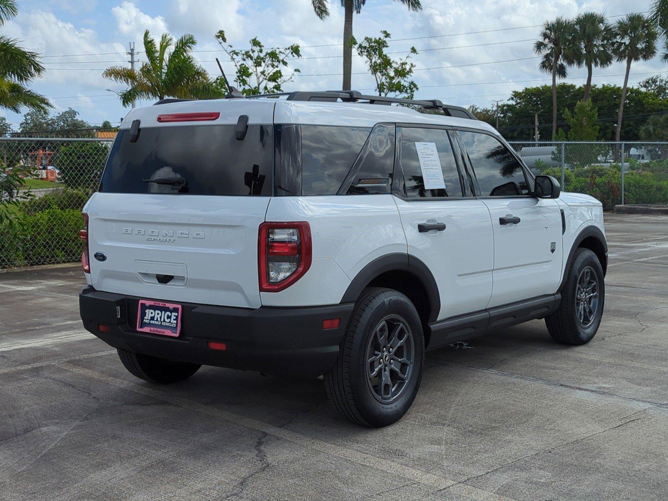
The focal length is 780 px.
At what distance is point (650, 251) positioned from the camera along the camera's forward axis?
14.0 metres

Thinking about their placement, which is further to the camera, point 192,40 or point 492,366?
point 192,40

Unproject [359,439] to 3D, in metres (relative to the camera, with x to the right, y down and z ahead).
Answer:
(0.15, 1.09, 4.51)

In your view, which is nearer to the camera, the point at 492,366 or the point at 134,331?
the point at 134,331

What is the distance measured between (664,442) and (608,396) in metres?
0.86

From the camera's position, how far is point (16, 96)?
2395 centimetres

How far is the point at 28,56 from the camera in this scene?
22.0m

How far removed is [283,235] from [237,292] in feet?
1.39

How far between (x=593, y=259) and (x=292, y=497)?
163 inches

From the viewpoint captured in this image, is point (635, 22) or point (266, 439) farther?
point (635, 22)

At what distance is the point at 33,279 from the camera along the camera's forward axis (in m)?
11.0

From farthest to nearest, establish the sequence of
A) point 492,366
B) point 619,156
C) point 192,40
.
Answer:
point 192,40, point 619,156, point 492,366

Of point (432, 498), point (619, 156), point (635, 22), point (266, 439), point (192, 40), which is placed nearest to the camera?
point (432, 498)

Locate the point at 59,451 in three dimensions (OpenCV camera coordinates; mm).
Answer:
(-1527, 1122, 4352)

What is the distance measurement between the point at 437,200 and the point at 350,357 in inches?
53.3

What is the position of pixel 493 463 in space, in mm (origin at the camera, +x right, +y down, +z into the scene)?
(834, 1114, 4090)

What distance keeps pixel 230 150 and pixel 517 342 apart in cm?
366

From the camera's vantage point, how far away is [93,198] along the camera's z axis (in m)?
5.02

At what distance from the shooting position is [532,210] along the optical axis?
19.8 feet

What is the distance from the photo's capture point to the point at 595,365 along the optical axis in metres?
6.09

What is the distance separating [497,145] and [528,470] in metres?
2.77

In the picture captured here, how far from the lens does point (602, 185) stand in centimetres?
2327

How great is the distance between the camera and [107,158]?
16.8 ft
